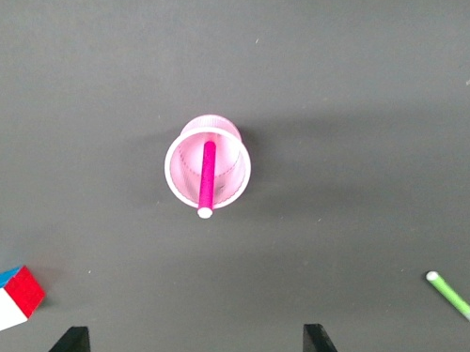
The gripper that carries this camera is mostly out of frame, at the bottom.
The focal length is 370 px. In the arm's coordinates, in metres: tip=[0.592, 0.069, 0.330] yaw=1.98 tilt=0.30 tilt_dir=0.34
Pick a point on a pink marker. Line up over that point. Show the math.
Pink marker: at (208, 178)
Spot straight below the gripper: (215, 181)
Error right in the image ≈ -0.007 m
Error up in the image ≈ 0.004 m
Image right, in the arm's axes = (cos(yaw), sin(yaw)) = (cos(1.98), sin(1.98)) = (-0.398, 0.917)
Image up, in the arm's axes = (-sin(yaw), cos(yaw)) = (-0.917, -0.398)
Move = error right × image right + error up × image up = -0.007 × (-0.398, 0.917) + 0.004 × (-0.917, -0.398) = (-0.001, -0.008) m
Goal = tip + move = (0.592, 0.069) + (-0.001, -0.008) = (0.591, 0.061) m
Distance to move = √((-0.001)² + (-0.008)²) = 0.008 m
Lined up to begin with (within 0.02 m)? 0.008 < 0.02, so yes
